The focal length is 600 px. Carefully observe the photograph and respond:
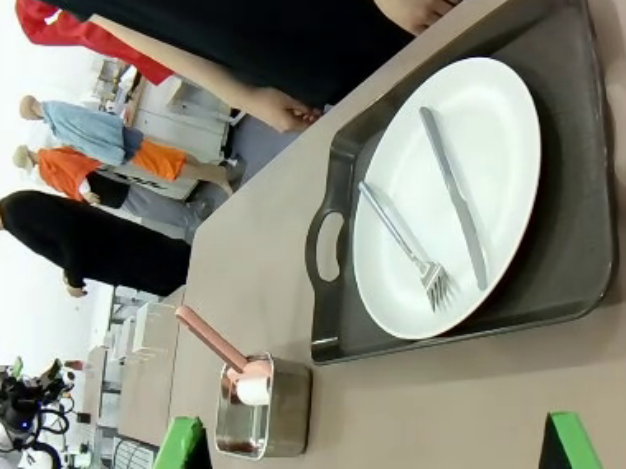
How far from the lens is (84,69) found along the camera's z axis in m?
5.230

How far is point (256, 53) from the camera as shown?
0.827m

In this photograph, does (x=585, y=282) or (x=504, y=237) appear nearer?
(x=585, y=282)

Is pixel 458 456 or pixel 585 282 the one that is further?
pixel 458 456

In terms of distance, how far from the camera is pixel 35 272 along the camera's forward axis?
506.9 cm

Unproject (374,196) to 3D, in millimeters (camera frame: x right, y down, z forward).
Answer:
(62, -39, 606)

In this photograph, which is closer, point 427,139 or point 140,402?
point 427,139

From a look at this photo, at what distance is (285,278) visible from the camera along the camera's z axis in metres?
0.827

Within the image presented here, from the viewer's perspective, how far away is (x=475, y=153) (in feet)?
1.621

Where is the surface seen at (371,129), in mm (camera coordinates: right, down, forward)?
(65, -120, 672)

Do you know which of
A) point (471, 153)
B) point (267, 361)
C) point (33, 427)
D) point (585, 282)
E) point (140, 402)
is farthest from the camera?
point (140, 402)

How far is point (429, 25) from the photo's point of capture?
665mm

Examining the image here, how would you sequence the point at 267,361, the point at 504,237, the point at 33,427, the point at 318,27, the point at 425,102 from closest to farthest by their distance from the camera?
the point at 504,237, the point at 425,102, the point at 267,361, the point at 318,27, the point at 33,427

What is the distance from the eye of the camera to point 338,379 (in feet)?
2.084

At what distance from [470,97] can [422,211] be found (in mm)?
113

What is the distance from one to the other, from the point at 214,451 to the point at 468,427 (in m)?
0.602

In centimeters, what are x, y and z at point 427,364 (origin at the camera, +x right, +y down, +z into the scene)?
(9.8, 11.3, 50.3)

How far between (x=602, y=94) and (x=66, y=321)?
543.5 centimetres

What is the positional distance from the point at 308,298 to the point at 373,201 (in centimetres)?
19.7

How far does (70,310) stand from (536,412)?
212.08 inches

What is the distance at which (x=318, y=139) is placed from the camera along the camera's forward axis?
2.793 ft

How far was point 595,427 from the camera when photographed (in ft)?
1.089

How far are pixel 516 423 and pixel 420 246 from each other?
193 mm
